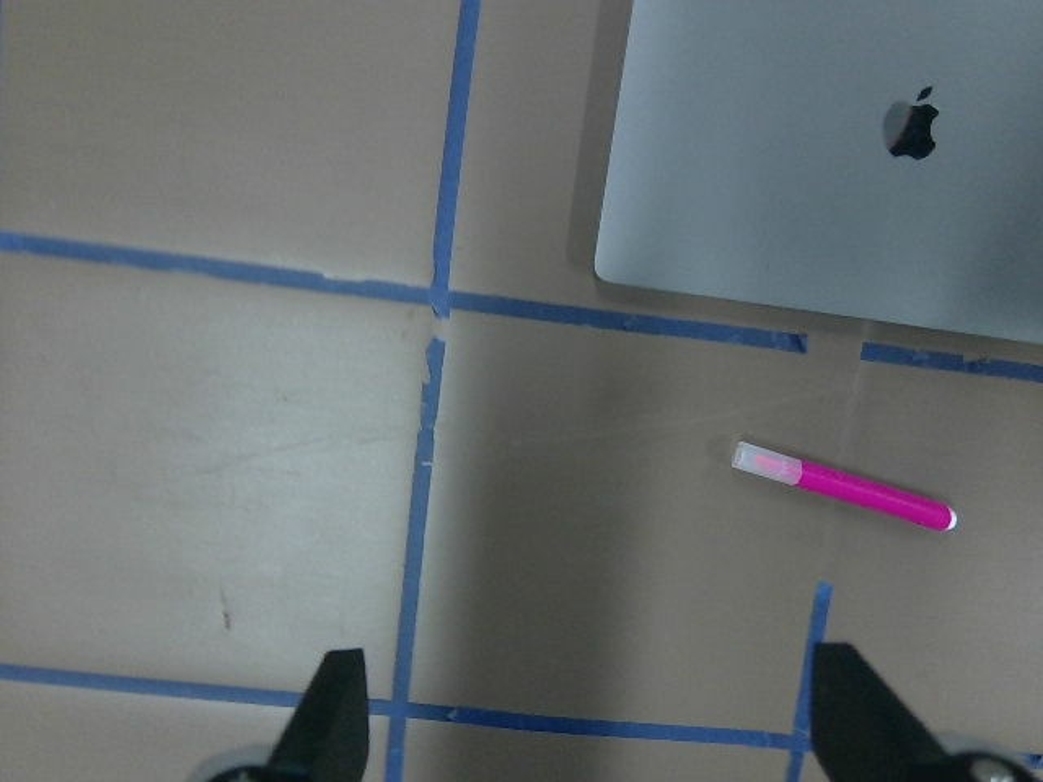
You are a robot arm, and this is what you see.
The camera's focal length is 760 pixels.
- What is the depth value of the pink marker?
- 43.1 centimetres
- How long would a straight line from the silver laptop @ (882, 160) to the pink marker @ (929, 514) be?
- 20.0 centimetres
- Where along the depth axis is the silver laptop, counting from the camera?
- 40.2 centimetres
